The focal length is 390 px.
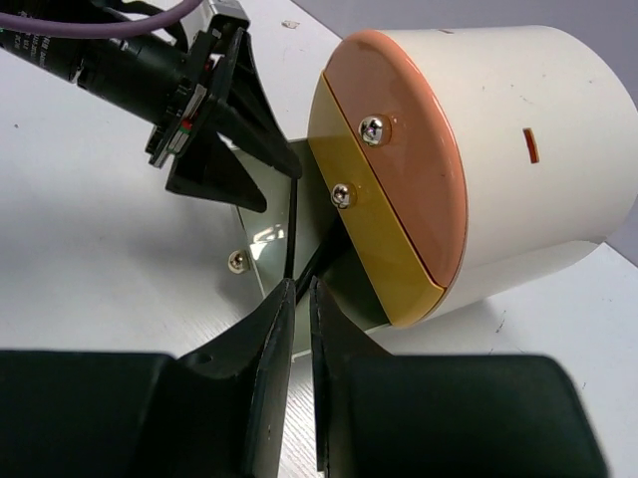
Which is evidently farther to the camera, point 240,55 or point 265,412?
point 240,55

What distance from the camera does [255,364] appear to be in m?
0.08

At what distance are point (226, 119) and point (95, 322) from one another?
25.3cm

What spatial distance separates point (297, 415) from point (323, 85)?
0.994ft

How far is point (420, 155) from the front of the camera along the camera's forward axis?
243 millimetres

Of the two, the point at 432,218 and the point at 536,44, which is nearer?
the point at 432,218

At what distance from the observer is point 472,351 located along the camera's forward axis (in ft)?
1.39

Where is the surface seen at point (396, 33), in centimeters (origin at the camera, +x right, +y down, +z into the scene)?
(5.3, -14.6, 26.6)

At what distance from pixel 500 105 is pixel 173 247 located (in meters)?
0.34

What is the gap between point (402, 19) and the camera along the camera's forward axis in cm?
57.3

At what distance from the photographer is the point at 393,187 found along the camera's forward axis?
27.6 centimetres

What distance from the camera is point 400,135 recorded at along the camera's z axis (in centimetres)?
25.7

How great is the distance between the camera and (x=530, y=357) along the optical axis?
0.111 feet

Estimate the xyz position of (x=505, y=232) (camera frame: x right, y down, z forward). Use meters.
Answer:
(0.118, -0.008, 0.246)

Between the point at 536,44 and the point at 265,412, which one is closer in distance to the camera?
the point at 265,412

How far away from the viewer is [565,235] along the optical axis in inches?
10.95

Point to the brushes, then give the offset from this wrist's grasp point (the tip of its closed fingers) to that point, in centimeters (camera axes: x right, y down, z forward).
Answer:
(294, 234), offset (-2.0, -2.8, 26.4)

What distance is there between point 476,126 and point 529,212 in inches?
2.62
